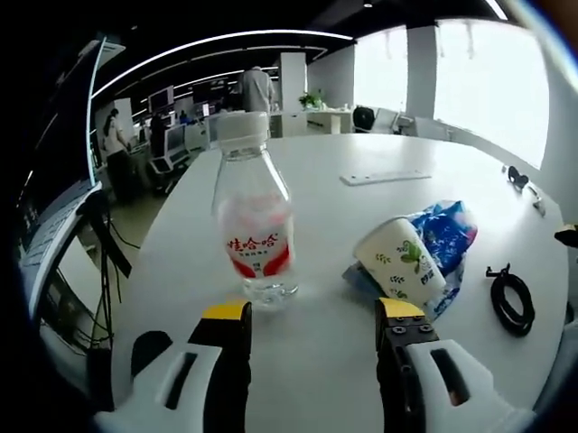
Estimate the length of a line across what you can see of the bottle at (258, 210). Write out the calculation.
True span ≈ 5.1 cm
Edge pixels: (213, 213), (291, 208)
Span in the image = √((291 − 213)² + (213 − 208)²) = 78 px
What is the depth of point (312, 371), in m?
0.13
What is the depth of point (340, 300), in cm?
19.0
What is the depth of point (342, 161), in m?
0.54
